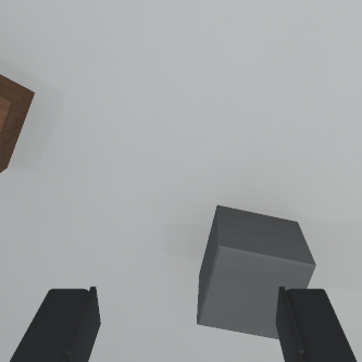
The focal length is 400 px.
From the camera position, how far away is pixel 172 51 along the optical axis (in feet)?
0.504

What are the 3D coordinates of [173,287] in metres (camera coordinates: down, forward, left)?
(0.051, 0.192, 0.004)

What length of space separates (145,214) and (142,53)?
2.63 inches

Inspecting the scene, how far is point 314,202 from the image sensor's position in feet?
0.560

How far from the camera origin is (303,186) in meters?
0.168

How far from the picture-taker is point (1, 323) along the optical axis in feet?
0.677

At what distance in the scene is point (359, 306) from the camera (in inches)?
7.41

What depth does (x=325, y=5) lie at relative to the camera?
144mm

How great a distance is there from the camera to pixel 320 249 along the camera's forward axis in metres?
0.179

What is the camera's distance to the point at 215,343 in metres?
0.202

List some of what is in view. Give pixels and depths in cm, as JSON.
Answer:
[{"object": "block", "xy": [250, 271], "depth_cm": 14.3}]

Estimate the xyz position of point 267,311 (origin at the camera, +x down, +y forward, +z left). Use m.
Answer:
(0.050, 0.149, -0.033)
